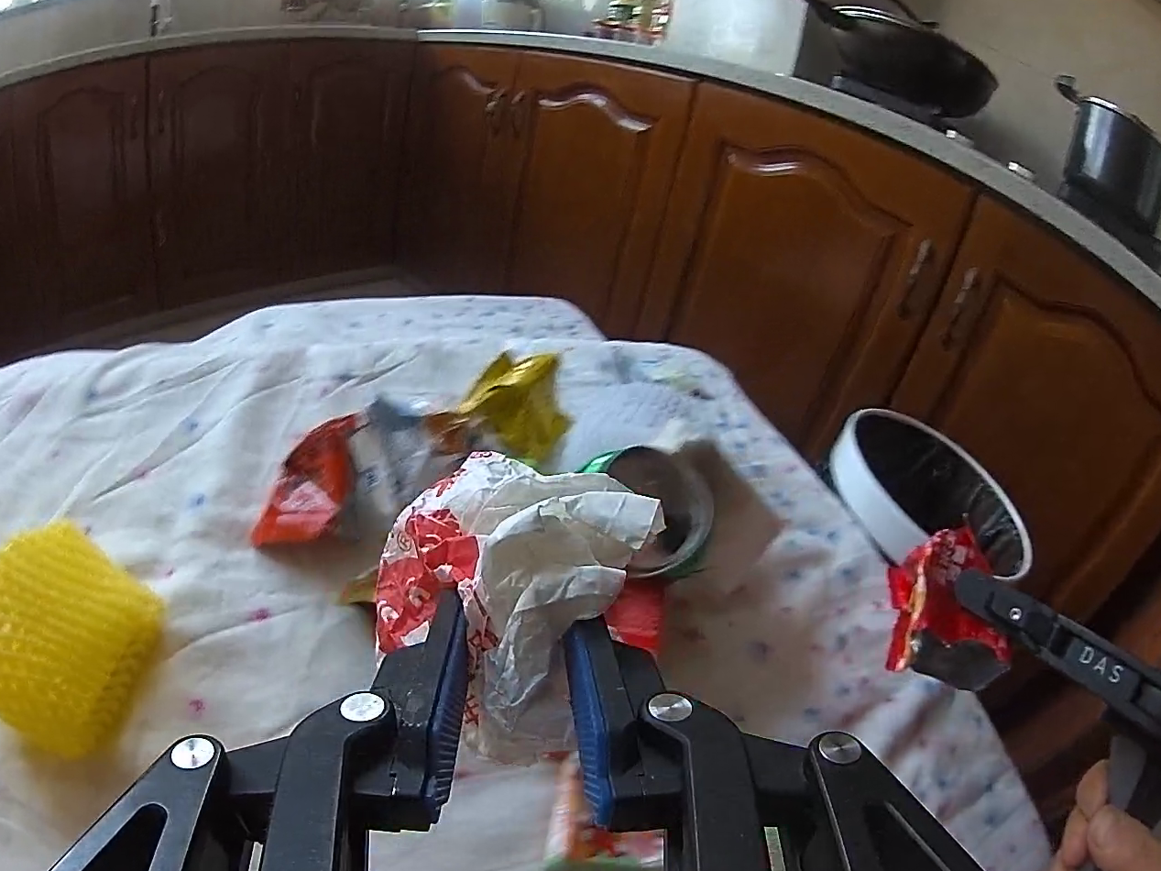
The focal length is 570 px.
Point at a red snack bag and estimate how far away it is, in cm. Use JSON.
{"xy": [308, 503], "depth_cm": 25.3}
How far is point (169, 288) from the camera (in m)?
1.215
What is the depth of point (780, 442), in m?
0.394
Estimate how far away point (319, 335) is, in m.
0.516
